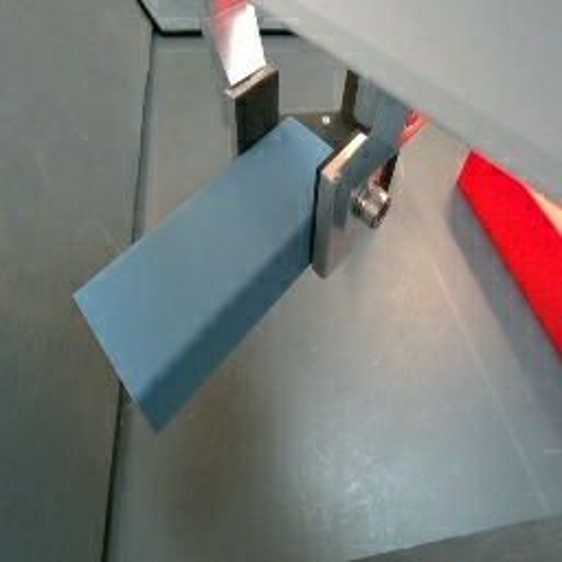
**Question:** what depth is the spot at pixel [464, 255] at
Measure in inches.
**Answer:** 11.8 in from the camera.

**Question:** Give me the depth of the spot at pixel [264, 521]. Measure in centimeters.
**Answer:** Around 19.0 cm.

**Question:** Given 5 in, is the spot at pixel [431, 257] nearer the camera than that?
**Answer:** no

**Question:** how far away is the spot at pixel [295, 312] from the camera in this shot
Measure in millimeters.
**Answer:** Looks like 260 mm.

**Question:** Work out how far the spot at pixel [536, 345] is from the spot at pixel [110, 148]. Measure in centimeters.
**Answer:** My estimate is 36.7 cm.

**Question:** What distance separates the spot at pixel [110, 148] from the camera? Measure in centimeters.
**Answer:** It's 29.9 cm away.

